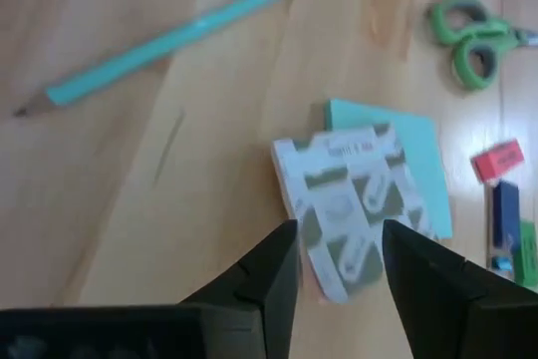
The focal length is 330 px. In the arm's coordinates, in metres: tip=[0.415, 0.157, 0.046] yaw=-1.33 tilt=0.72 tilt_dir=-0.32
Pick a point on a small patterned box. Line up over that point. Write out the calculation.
Small patterned box: pixel (347, 203)
Going straight down, the gripper lands at: (304, 237)
Gap right in the picture ≈ 0.023 m
Gap up in the picture ≈ 0.017 m
Picture right, in the arm's axes = (cos(yaw), sin(yaw)) = (cos(-1.33), sin(-1.33)) = (0.238, -0.971)
Picture up, in the arm's axes = (-sin(yaw), cos(yaw)) = (0.971, 0.238)
Move = gap right · picture right + gap up · picture up = 0.023 · (0.238, -0.971) + 0.017 · (0.971, 0.238) = (0.022, -0.018) m
New position = tip + move = (0.415, 0.157) + (0.022, -0.018) = (0.437, 0.139) m
Length of the move = √(0.022² + (-0.018)²) = 0.028 m
Already lined up (within 0.02 m)? 0.028 ≥ 0.02, so no
